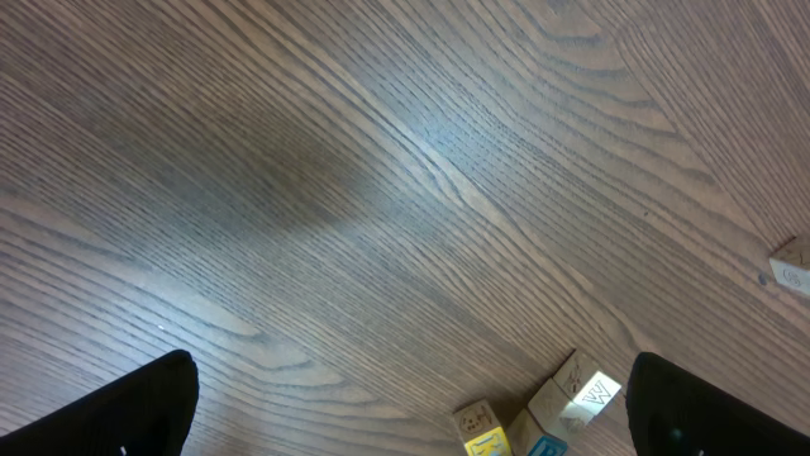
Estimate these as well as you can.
How far off is the W-sided cube @ <589, 386> from the hand's fingertips?
[a] 6 cm
[b] 52 cm
[c] 13 cm
[d] 26 cm
-> d
